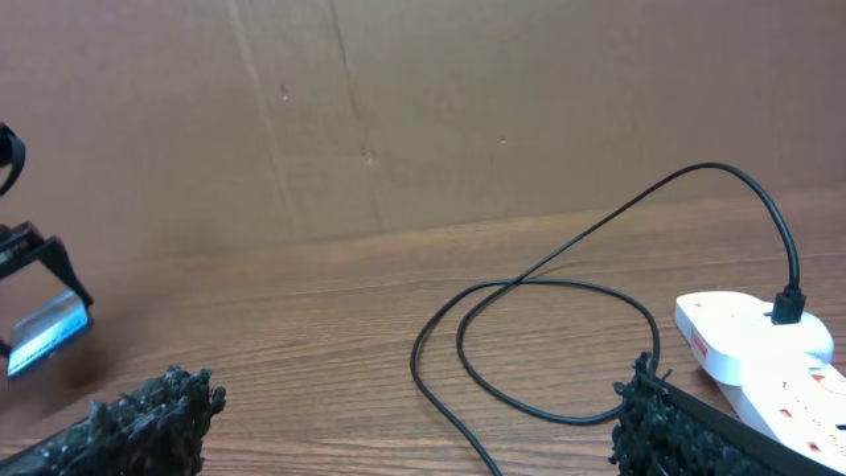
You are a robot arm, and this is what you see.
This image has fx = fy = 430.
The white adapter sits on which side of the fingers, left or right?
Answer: right
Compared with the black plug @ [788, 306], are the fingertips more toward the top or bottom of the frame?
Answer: bottom
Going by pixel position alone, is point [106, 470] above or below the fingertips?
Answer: below
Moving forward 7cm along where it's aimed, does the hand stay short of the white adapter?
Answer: yes
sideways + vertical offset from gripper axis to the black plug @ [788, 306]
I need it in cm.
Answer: 22.7cm to the right; 7.7cm down
